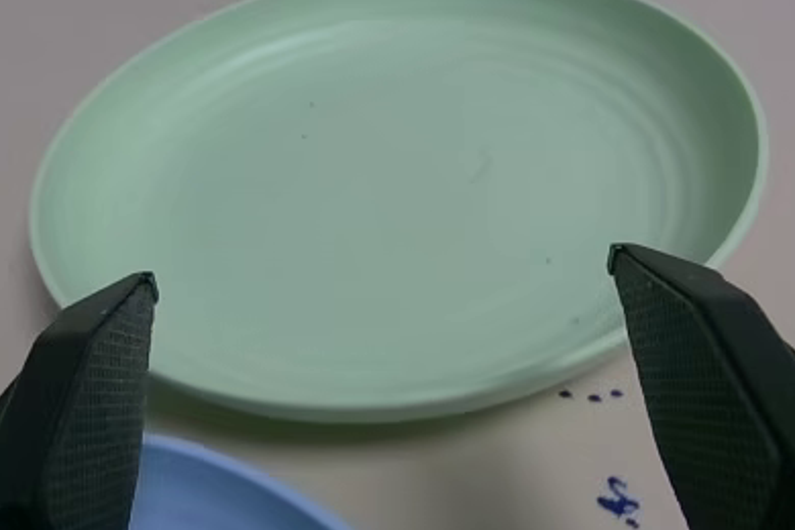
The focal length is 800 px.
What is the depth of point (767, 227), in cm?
19.9
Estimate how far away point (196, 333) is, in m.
0.196
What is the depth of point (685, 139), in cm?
21.5
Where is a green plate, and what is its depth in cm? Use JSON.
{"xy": [372, 178], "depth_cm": 23.0}
